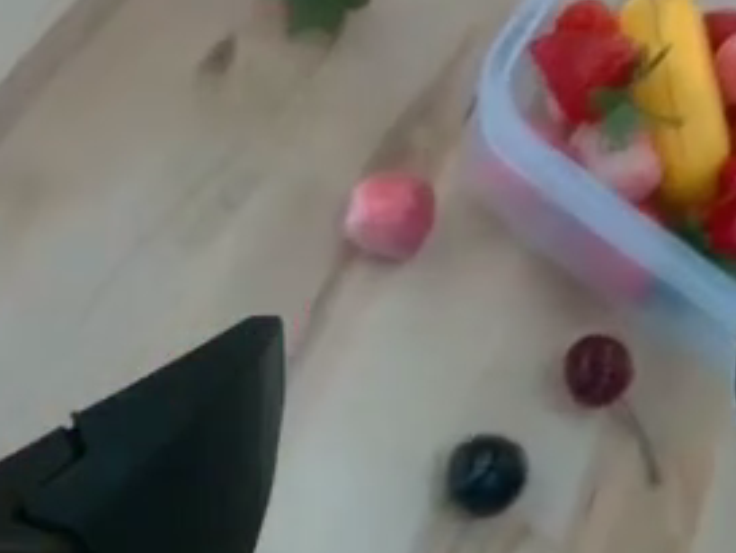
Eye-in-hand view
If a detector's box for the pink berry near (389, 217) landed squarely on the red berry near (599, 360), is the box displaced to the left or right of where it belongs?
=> right
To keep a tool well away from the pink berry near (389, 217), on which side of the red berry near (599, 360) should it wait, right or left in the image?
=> right
